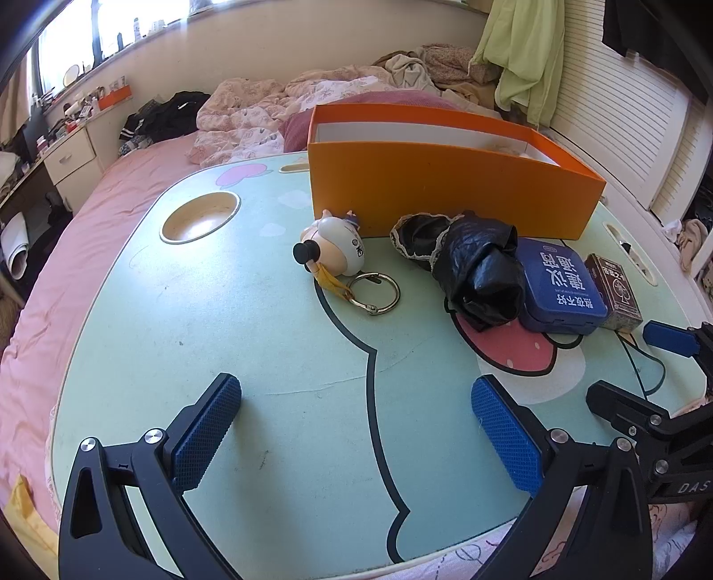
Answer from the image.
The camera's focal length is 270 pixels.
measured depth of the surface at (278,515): 82 millimetres.
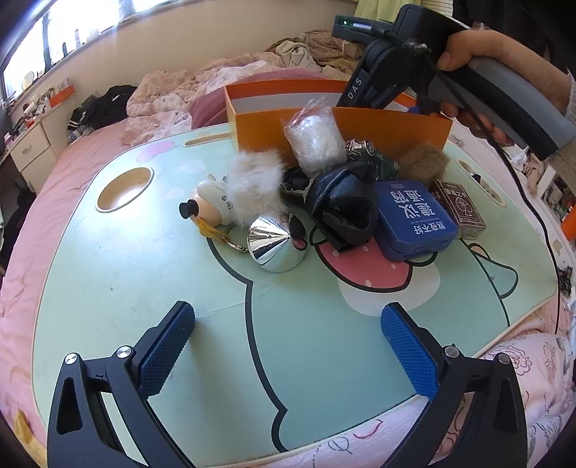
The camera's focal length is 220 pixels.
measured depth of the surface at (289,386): 91 millimetres.
